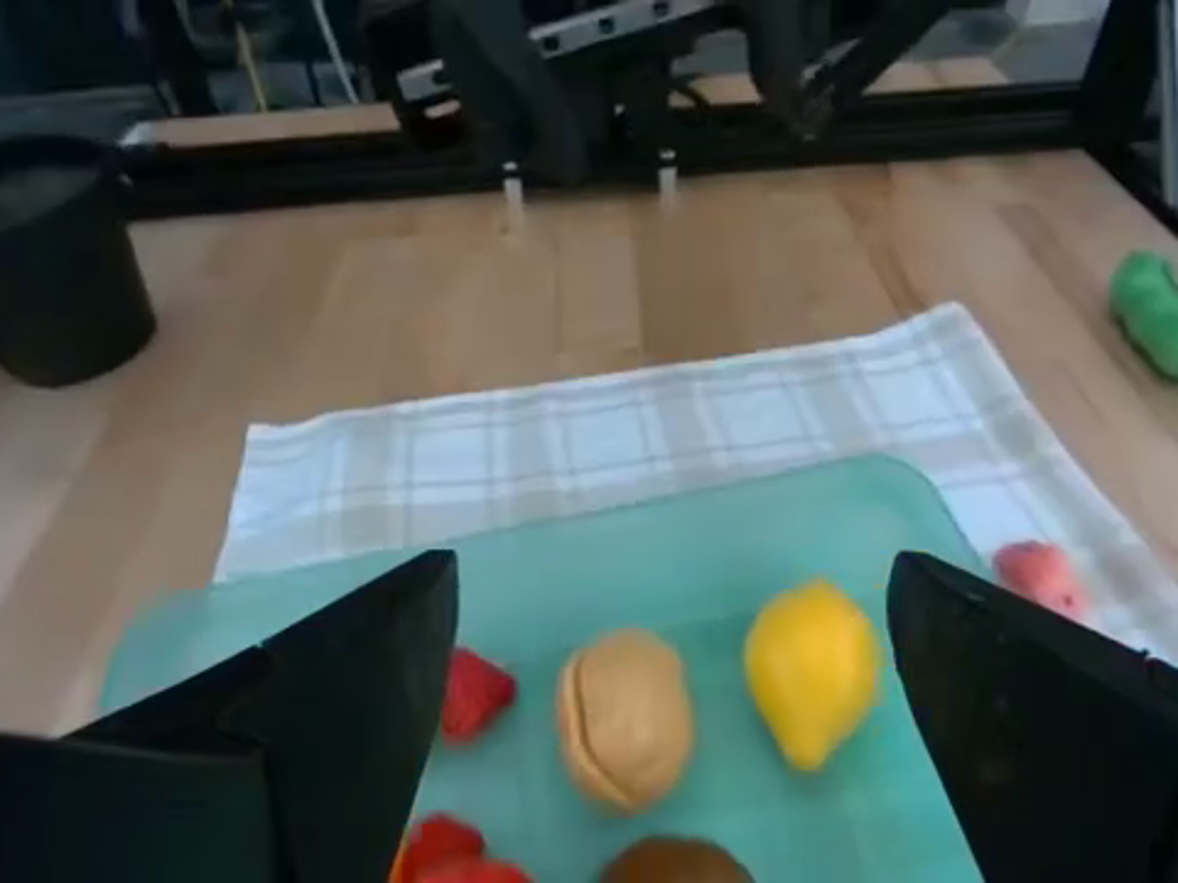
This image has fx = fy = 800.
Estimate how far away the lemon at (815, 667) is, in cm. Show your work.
Real size ≈ 4.7 cm
Edges: (776, 596), (850, 731)
Size in pixels = √((850 - 776)² + (731 - 596)²) = 154 px
Depth = focal length · real size / size in pixels = 800 · 4.7 / 154 = 24.4 cm
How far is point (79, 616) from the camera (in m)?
0.325
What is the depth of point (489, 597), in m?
0.279
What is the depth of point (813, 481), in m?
0.266
